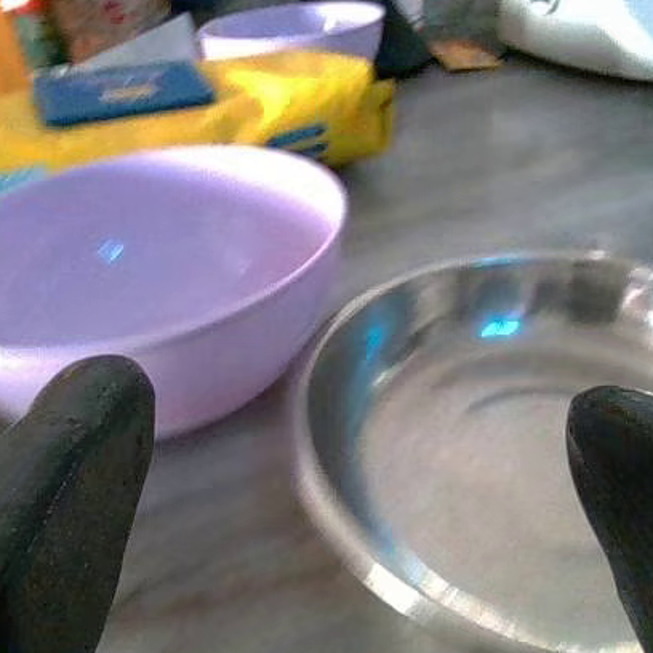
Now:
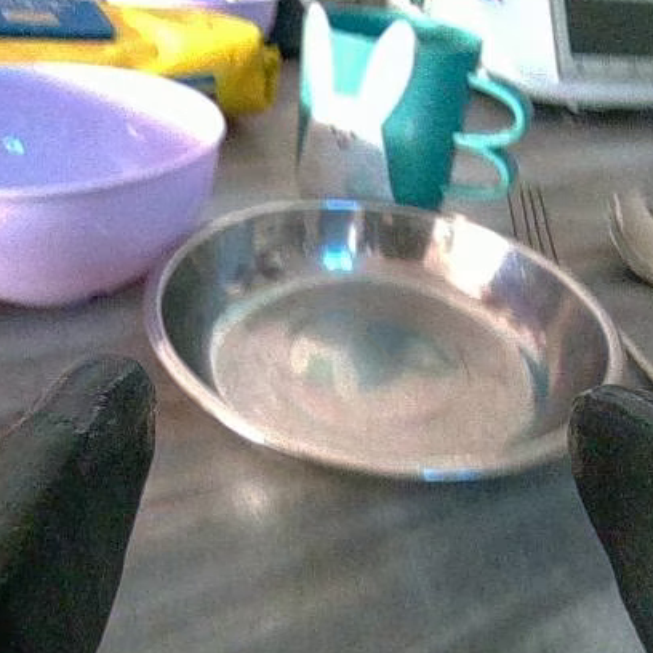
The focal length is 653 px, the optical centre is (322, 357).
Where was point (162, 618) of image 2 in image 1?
out of view
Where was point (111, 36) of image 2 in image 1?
[212, 97]
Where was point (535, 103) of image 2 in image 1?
out of view
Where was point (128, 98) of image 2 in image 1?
[231, 177]
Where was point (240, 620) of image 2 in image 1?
out of view
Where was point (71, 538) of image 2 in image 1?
on the gripper
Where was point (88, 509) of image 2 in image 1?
on the gripper
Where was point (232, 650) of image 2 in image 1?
out of view
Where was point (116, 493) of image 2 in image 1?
on the gripper
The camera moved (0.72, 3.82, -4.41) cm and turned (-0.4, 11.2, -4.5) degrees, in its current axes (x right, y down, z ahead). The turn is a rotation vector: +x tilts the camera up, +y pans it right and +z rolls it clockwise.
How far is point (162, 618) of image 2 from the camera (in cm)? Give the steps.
In image 1: out of view, so can't triangulate
Depth ≈ 15.6 cm
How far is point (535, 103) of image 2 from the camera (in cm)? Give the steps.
In image 1: out of view, so can't triangulate
Depth ≈ 53.0 cm
